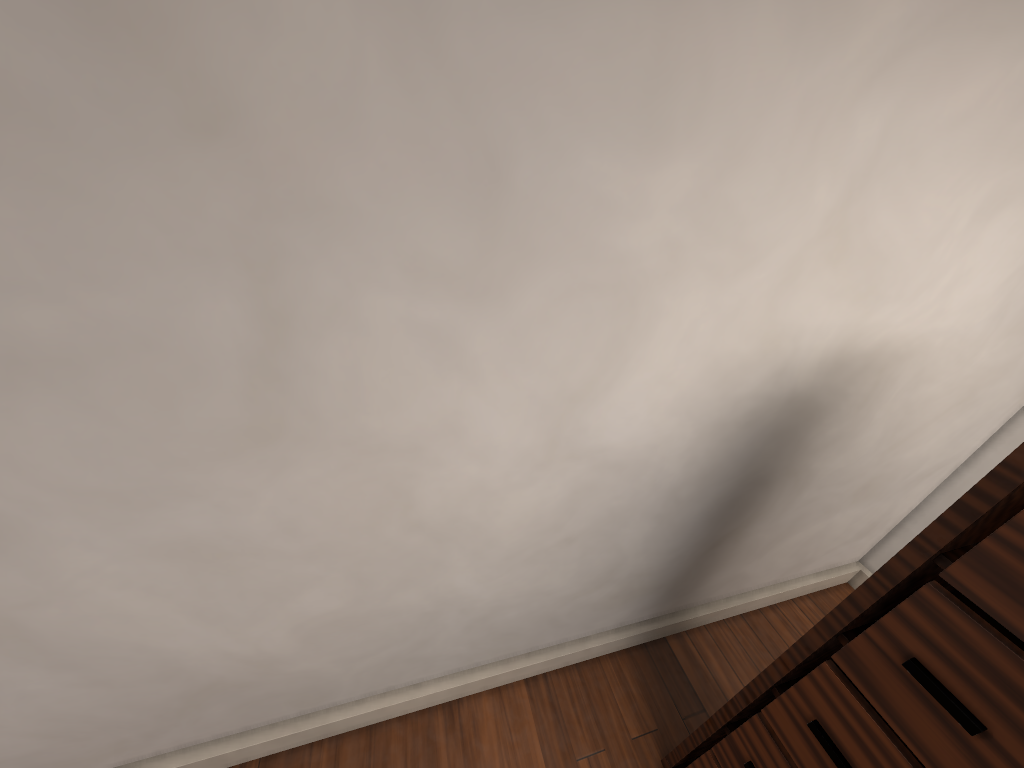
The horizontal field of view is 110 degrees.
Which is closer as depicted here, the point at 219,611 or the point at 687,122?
the point at 687,122

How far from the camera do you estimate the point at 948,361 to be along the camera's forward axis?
1245 mm

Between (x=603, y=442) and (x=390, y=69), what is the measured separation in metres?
0.865

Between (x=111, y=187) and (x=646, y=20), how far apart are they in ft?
2.450

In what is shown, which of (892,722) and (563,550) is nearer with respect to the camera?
(892,722)

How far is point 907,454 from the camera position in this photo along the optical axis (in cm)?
158.0

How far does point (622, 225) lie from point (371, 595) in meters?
1.180

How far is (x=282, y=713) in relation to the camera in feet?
4.282

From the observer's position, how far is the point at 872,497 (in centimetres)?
174.5

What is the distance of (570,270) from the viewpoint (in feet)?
2.236

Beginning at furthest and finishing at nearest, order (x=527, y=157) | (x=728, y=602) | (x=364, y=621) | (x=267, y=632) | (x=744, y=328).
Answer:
(x=728, y=602)
(x=364, y=621)
(x=267, y=632)
(x=744, y=328)
(x=527, y=157)

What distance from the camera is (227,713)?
1.202 m

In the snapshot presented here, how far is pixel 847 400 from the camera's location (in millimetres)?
1203

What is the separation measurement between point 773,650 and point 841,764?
138.1 cm

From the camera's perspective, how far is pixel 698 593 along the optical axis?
5.923 ft

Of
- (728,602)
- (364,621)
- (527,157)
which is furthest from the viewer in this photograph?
(728,602)

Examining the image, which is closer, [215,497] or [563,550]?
[215,497]

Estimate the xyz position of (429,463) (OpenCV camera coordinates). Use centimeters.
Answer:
(-19.5, 18.7, 84.7)

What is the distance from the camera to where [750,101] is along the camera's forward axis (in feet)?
1.987

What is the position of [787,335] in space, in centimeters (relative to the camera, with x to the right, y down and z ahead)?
(72.6, -12.8, 94.7)

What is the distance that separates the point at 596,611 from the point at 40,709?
1735 millimetres

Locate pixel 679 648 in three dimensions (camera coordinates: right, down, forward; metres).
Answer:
(0.858, 1.355, 1.840)

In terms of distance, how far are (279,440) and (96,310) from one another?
321 mm
